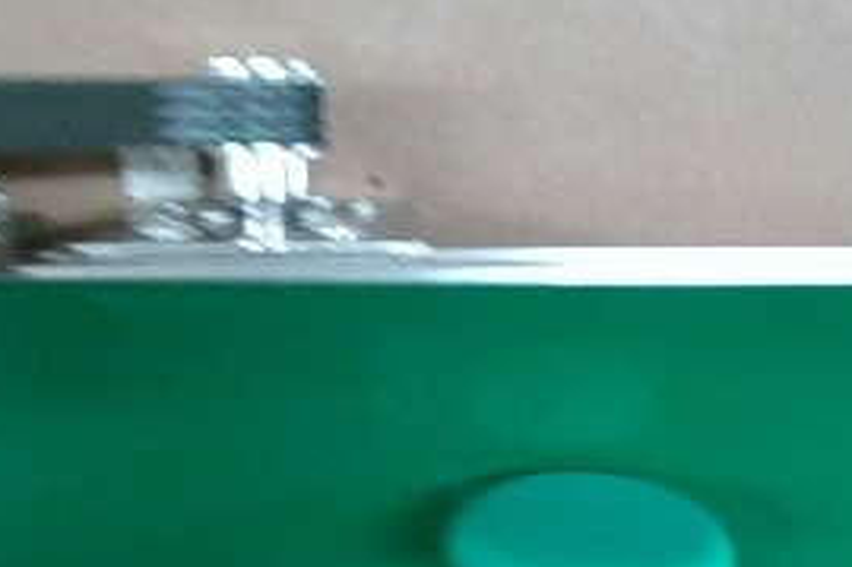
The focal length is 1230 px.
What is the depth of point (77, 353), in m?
0.167
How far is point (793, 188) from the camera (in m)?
0.252
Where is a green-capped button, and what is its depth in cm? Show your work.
Pixel: (590, 559)
Endpoints: (448, 560), (733, 560)
Apparent size = 733 - 448 = 285 px
Actual size ≈ 4.1 cm
Depth = focal length * actual size / apparent size = 1230 * 4.1 / 285 = 17.7 cm
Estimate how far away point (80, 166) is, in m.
0.221
